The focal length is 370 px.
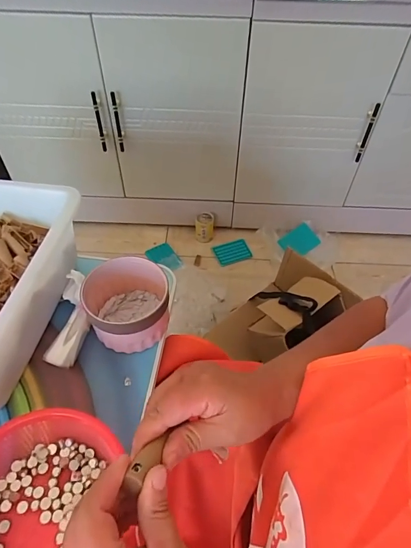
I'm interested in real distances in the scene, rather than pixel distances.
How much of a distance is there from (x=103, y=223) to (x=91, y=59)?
569 mm

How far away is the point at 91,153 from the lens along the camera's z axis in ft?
3.668

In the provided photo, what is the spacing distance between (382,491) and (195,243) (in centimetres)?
116.1

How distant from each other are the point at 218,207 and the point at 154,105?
396 mm

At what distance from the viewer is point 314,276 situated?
34.82 inches

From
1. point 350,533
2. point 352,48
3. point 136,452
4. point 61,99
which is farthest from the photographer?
point 61,99

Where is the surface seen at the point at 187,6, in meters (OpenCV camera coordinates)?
(-0.039, -0.587, 0.809)

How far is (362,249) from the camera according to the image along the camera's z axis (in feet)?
4.256

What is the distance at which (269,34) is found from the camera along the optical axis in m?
0.849

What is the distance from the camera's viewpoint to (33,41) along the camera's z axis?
2.952 ft

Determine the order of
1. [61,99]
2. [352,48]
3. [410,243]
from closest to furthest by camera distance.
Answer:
[352,48], [61,99], [410,243]

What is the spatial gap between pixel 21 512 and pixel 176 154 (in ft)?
3.294

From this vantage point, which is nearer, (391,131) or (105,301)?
(105,301)

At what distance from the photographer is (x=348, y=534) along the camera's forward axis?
219 millimetres

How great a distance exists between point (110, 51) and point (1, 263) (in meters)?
0.669

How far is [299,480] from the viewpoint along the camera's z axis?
0.889ft

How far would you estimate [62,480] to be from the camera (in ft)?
1.330

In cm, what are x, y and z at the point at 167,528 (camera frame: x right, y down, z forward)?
(-2.5, 16.6, 24.1)

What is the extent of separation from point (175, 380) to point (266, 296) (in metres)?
0.636

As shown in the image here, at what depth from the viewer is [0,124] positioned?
1.046 meters

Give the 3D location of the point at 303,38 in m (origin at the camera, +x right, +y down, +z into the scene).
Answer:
(0.226, -0.544, 0.853)

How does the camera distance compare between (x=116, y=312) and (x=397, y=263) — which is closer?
(x=116, y=312)
